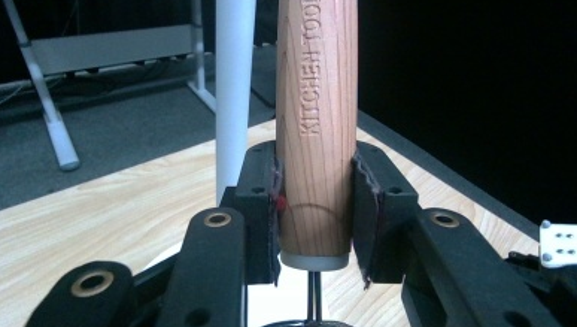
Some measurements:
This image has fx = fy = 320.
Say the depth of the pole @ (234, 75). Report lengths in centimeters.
Approximately 18.6 centimeters.
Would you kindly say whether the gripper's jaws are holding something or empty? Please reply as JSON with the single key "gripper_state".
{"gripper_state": "holding something"}
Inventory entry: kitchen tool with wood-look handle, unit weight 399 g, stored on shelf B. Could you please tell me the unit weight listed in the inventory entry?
399 g
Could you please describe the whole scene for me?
A black gripper is holding a brown, wood-grained handle upright above a light wooden tabletop. A white pole stands just behind it, and white metal legs rest on a grey floor in the background. The area to the right is mostly dark.
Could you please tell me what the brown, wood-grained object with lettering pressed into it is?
A kitchen tool's handle
